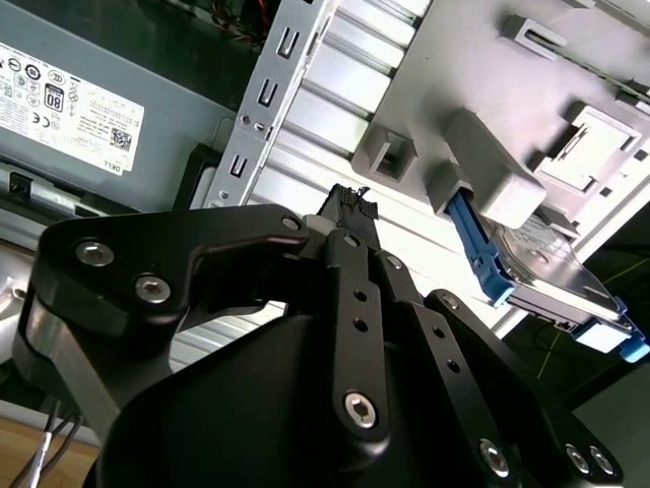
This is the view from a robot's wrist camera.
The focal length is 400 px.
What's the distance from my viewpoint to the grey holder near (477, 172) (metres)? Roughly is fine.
0.26 metres.

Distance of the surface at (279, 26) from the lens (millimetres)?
158 millimetres.

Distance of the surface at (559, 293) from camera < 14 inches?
Yes.

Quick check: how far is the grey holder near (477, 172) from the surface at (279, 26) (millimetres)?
157 millimetres.

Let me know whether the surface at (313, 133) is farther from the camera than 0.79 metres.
No.

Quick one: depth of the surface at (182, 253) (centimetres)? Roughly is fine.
8 centimetres.

